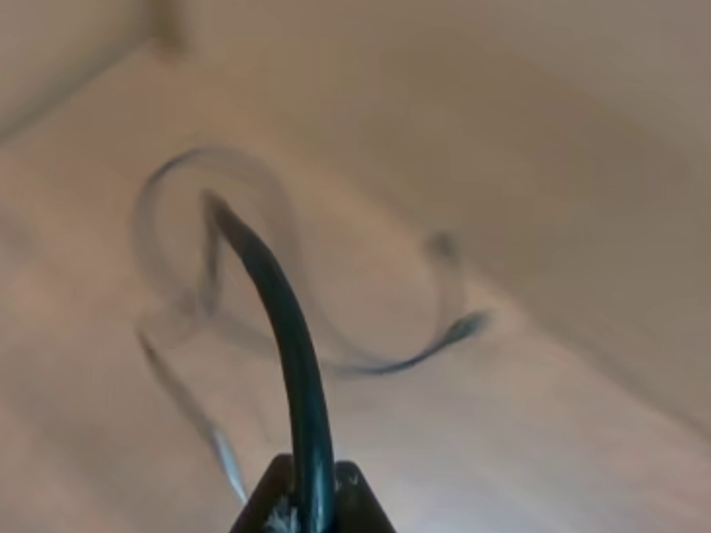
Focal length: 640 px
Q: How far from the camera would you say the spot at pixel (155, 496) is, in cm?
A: 49.2 cm
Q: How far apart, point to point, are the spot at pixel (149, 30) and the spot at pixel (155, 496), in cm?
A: 49.7 cm
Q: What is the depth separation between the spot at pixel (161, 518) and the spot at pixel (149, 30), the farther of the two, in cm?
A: 21.2 cm
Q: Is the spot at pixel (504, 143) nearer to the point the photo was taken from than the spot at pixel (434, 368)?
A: yep
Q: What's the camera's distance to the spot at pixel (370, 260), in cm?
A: 63.1 cm
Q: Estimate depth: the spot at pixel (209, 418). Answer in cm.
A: 52.9 cm
